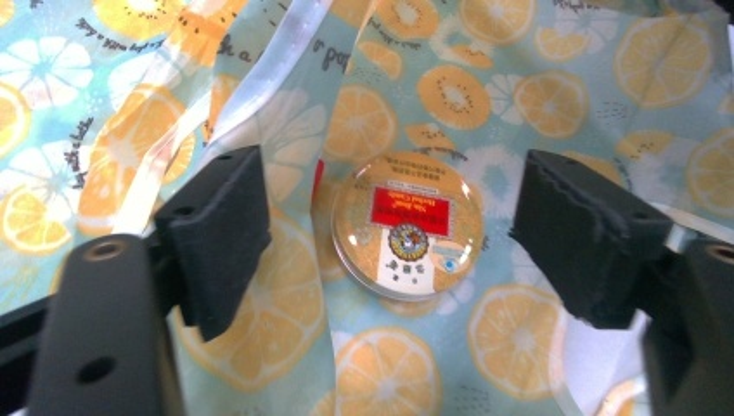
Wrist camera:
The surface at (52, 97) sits 7.2 inches from the camera.
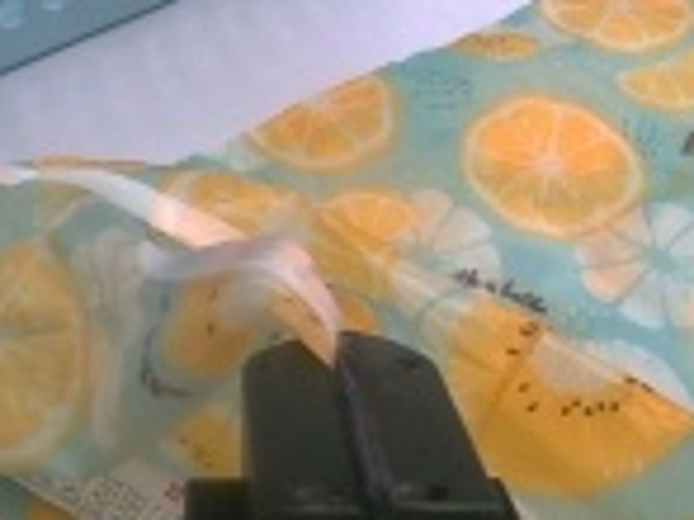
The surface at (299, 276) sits 6.5 inches from the camera.
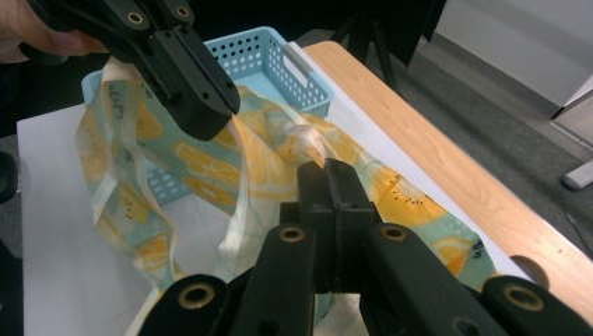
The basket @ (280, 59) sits 19.9 inches from the camera.
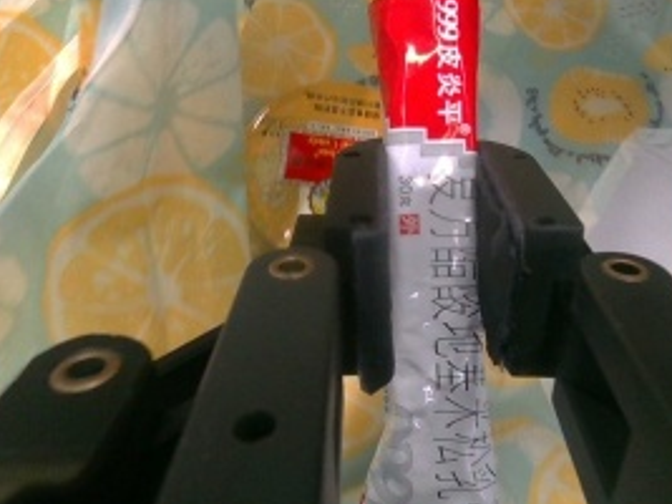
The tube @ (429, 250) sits 3.5 inches from the camera.
